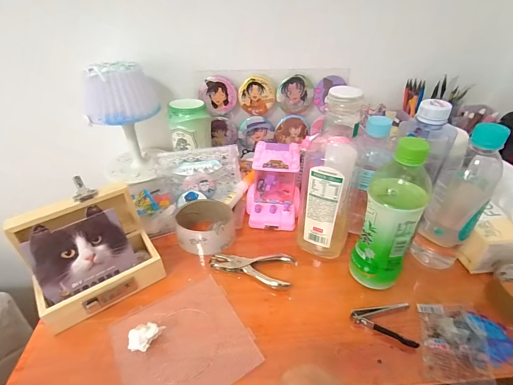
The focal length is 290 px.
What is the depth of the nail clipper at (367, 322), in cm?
36.5
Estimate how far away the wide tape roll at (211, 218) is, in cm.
47.8
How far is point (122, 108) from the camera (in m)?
0.458
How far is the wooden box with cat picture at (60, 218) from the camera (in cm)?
38.9
